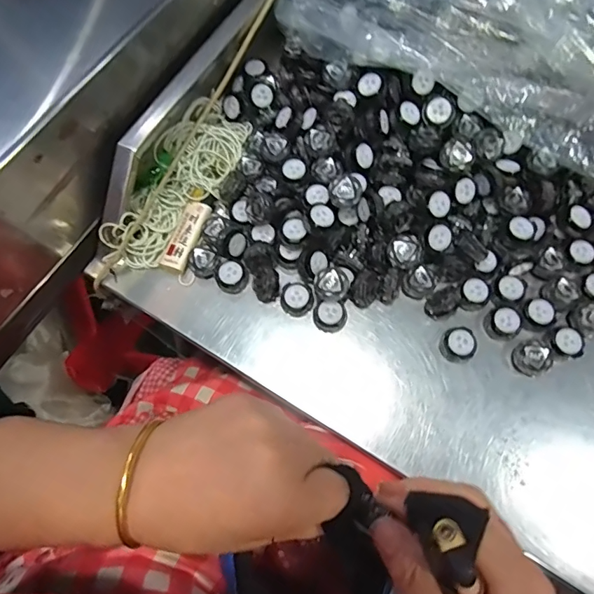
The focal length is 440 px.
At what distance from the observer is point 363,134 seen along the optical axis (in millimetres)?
390

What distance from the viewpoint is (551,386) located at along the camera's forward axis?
0.36 metres

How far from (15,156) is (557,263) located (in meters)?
0.42

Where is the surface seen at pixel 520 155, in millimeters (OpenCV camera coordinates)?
(191, -121, 381)

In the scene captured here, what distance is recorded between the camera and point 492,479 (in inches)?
13.25

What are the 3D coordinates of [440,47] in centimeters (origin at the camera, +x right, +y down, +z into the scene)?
(11.7, -20.3, 36.2)

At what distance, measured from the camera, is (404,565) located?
21.2 cm

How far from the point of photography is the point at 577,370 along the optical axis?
0.36m

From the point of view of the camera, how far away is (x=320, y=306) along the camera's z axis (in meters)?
0.37

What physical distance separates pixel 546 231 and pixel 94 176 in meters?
0.39

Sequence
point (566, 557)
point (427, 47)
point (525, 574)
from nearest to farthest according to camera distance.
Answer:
point (525, 574) → point (566, 557) → point (427, 47)

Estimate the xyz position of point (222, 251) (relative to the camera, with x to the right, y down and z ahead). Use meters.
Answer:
(-0.064, -0.039, 0.379)

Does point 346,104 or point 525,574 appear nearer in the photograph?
point 525,574

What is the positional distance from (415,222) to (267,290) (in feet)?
0.46

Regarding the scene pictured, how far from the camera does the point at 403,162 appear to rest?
377 millimetres

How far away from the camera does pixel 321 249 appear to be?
376 mm

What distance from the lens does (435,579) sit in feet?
0.68

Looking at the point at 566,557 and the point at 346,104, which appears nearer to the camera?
the point at 566,557

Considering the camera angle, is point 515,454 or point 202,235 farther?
point 202,235

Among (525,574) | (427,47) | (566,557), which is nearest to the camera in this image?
(525,574)

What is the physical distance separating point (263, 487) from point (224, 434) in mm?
30

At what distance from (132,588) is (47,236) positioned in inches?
10.39

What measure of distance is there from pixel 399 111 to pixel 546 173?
0.13m
